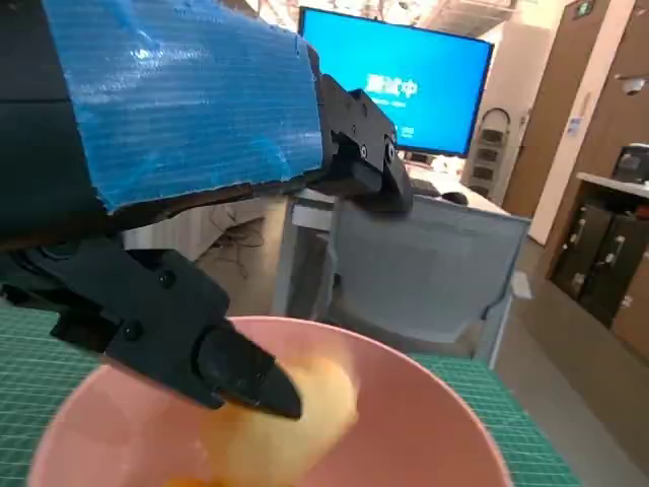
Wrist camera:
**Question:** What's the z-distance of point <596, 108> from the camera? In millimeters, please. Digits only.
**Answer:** 3032

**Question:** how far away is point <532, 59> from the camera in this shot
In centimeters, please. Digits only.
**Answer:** 384.4

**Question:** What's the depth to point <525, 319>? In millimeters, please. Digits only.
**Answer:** 2391

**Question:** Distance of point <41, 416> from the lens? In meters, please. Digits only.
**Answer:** 0.276

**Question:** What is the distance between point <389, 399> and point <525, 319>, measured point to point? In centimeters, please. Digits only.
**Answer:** 246.8

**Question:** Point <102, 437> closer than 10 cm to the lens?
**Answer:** no

